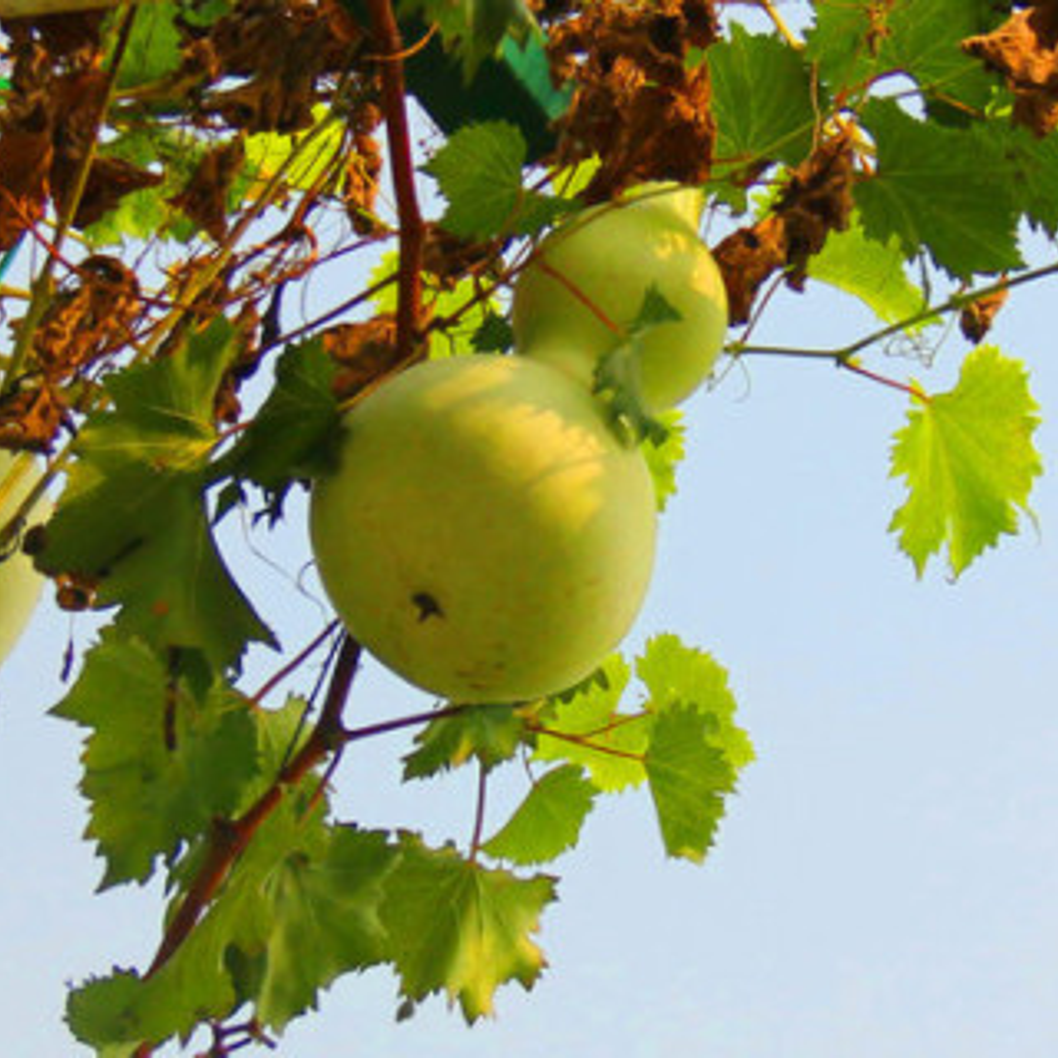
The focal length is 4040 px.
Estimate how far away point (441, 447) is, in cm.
178.0
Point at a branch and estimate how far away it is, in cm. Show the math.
Pixel: (256, 814)
Endpoints: (140, 1056), (358, 643)
Span in pixels = sqrt((358 - 140)^2 + (1056 - 643)^2) = 467 px
Real span: about 24.4 cm
Depth = focal length * real span / span in pixels = 4040 * 24.4 / 467 = 211.1 cm
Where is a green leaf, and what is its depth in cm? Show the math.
Pixel: (153, 510)
Endpoints: (133, 365), (173, 646)
Span in pixels = sqrt((173 - 133)^2 + (646 - 365)^2) = 284 px
Real span: about 13.5 cm
Depth = focal length * real span / span in pixels = 4040 * 13.5 / 284 = 192.0 cm
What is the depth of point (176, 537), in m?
1.923
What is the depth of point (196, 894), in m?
2.108
